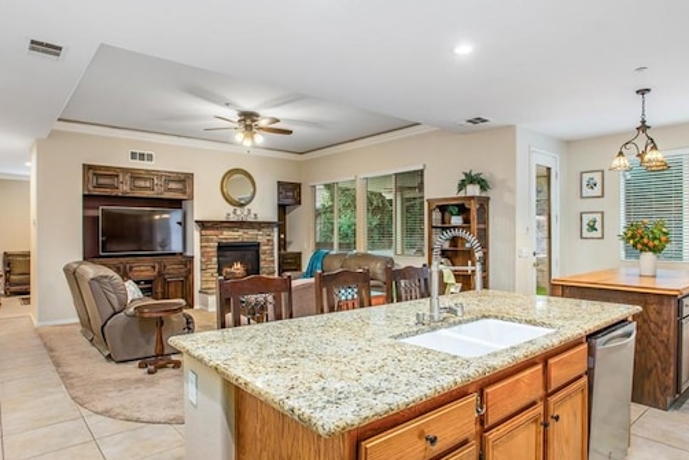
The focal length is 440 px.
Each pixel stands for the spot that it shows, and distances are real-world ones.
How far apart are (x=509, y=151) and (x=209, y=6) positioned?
402 centimetres

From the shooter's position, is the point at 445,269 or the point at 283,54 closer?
the point at 445,269

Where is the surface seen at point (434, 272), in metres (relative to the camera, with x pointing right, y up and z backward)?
(0.43, -0.20, -2.08)

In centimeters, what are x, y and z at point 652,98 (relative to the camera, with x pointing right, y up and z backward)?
(300, 128, -425)

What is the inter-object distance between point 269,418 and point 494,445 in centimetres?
77

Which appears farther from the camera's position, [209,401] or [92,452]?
[92,452]

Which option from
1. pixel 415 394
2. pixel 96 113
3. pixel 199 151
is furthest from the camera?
pixel 199 151

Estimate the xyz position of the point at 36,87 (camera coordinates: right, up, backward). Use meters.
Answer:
(-2.73, 1.26, -4.11)

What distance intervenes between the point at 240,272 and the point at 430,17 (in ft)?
16.1

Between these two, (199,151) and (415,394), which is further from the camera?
(199,151)

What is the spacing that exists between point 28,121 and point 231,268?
3.24 meters

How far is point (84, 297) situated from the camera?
16.0ft

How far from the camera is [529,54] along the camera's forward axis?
129 inches

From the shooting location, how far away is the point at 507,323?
2189 millimetres

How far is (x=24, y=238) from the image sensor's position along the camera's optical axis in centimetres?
1068

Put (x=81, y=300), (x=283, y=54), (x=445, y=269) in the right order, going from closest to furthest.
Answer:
(x=445, y=269), (x=283, y=54), (x=81, y=300)

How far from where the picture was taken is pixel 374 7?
2619 millimetres

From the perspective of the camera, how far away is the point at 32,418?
3208 millimetres

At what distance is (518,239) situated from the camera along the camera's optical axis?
546cm

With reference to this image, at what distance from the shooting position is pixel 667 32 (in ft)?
9.44

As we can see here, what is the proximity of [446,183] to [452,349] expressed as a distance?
4.50 metres

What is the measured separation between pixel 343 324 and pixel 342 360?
55cm

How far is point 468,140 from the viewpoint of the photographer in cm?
598
